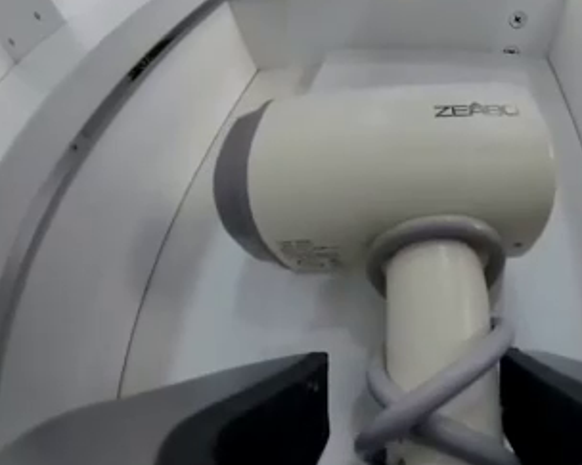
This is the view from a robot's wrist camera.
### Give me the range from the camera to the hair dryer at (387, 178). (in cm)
7.9

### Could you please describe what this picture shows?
A cream-coloured hair dryer with a grey cord wrapped around its handle lies on a white surface, with dark gripper fingers at the bottom of the view.

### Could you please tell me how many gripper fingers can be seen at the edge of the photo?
There are two gripper fingers.

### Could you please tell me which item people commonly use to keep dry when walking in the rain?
An umbrella.

